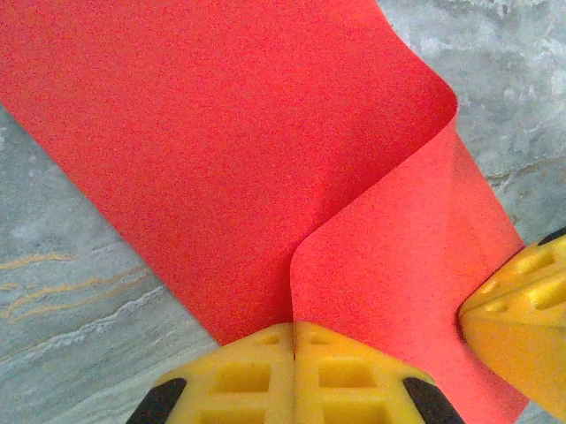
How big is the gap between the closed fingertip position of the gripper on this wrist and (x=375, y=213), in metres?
0.04

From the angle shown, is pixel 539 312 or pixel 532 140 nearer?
pixel 539 312

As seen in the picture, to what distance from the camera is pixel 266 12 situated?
9.3cm

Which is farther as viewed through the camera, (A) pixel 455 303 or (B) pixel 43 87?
(A) pixel 455 303

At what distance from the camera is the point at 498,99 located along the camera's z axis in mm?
122

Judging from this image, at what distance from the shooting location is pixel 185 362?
0.282ft

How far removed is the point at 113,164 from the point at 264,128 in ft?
0.12

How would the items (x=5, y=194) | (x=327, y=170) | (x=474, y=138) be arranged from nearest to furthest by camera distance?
(x=5, y=194) < (x=327, y=170) < (x=474, y=138)

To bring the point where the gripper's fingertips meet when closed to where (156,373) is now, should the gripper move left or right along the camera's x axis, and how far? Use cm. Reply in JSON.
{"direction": "left", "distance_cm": 3.3}

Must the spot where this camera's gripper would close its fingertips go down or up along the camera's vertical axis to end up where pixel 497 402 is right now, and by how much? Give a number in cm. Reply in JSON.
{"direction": "down", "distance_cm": 3.0}

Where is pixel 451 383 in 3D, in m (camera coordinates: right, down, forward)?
(0.053, 0.055, 0.110)

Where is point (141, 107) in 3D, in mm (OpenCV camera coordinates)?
(-35, -25, 83)

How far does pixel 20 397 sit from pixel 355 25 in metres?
0.13

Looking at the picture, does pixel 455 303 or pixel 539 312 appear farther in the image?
pixel 455 303

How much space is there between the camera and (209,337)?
88mm

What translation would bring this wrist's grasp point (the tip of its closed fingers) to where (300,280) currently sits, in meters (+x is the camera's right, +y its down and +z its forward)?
(0.002, -0.017, 0.001)

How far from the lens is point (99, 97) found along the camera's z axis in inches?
3.15

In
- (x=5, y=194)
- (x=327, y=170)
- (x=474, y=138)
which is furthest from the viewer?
(x=474, y=138)

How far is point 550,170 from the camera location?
13.0 centimetres

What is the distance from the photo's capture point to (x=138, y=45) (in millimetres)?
83

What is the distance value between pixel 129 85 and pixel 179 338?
2.47 inches

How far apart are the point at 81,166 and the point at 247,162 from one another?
38mm

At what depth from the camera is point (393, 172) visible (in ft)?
0.34

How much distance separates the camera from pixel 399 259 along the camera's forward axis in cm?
10.2

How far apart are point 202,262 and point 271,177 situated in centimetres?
2.8

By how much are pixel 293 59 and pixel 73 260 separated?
0.07m

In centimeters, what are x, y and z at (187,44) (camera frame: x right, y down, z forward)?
(-2.5, -4.2, 8.6)
